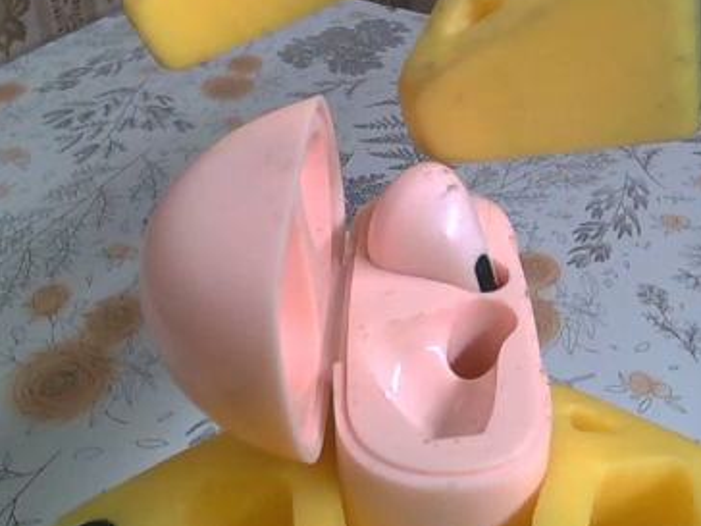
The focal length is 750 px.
Of the two sideways gaps around the lid, is the gap to the left border the larger one?
no

Poking the lid so it moves away from the image's vertical centre line: right or left side?
right

